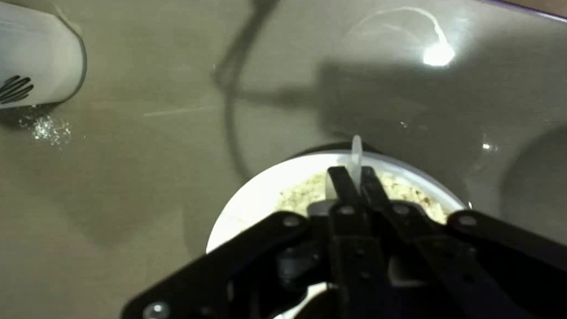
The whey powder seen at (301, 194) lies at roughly 214 millimetres from the camera.
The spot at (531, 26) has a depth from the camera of 224 millimetres.
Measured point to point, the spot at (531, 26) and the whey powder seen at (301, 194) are 158 millimetres apart.
